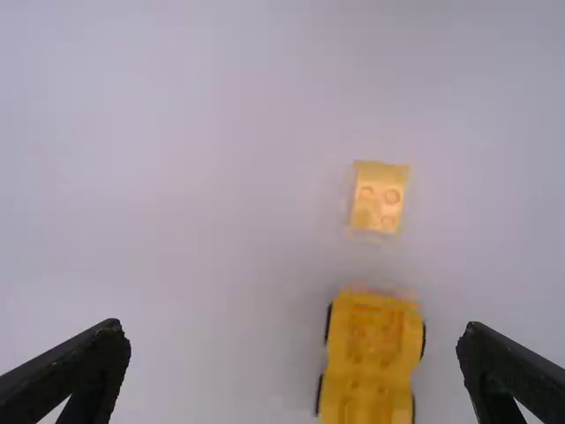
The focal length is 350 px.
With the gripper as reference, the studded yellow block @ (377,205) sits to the right.
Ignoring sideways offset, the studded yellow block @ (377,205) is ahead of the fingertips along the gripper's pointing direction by 0.128 meters.
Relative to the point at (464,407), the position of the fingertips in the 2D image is higher.
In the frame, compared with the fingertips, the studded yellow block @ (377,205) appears higher.
